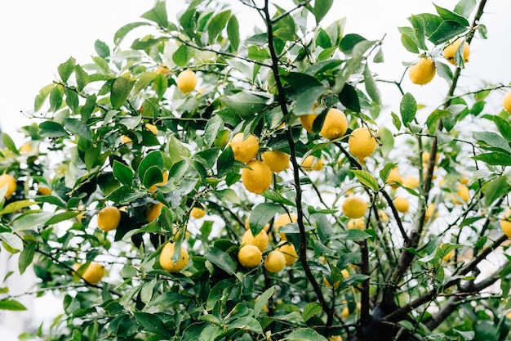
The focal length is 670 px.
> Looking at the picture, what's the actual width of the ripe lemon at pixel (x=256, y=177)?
0.2 ft
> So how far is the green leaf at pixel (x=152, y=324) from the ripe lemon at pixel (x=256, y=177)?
1.4 ft
